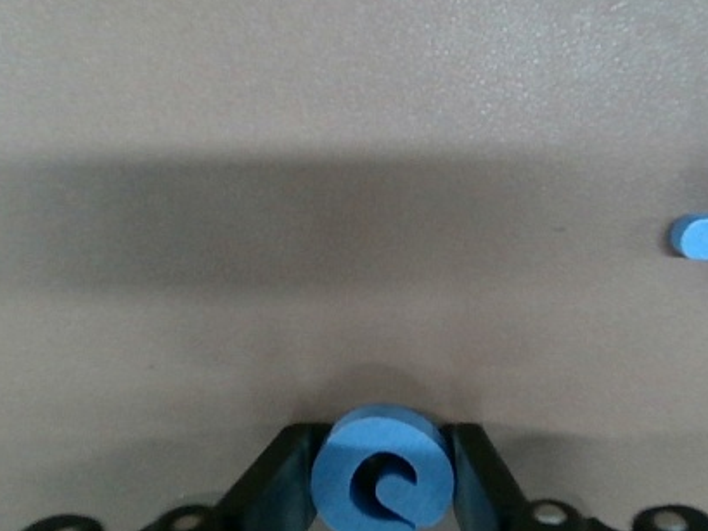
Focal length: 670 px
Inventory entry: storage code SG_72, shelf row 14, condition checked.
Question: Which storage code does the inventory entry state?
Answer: The stated storage code is SG_72.

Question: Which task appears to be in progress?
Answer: Gripping or placing a blue piece.

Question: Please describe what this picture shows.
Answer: The picture shows a plain greyish surface with a round blue piece bearing a curved cut-out between black gripper jaws at the bottom, and another blue object partly visible at the right edge.

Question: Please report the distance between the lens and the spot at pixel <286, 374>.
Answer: roughly 15.4 centimetres

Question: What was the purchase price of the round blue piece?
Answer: The photo cannot show that.

